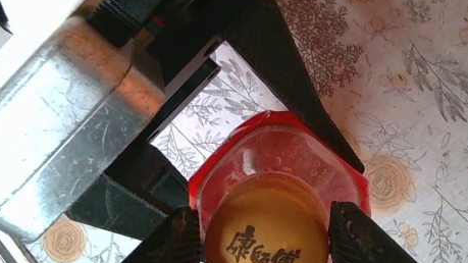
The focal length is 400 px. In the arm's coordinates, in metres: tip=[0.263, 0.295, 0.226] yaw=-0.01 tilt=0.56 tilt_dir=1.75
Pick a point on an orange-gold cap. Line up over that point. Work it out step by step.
Orange-gold cap: at (267, 250)
Going straight down, the gripper lands at: (264, 223)
Offset right in the image ≈ 0.002 m
Offset up in the image ≈ -0.004 m
Image right, in the arm's axes = (cos(yaw), sin(yaw)) = (cos(-0.01), sin(-0.01)) = (1.000, -0.010)
Image up, in the arm's axes = (-sin(yaw), cos(yaw)) = (0.010, 1.000)
Move = offset right × image right + offset up × image up = 0.002 × (1.000, -0.010) + (-0.004) × (0.010, 1.000) = (0.002, -0.004) m
Goal = tip + move = (0.263, 0.295) + (0.002, -0.004) = (0.265, 0.291) m
Length of the move = √(0.002² + (-0.004)²) = 0.004 m
Lined up already (within 0.02 m)? 0.004 < 0.02, so yes
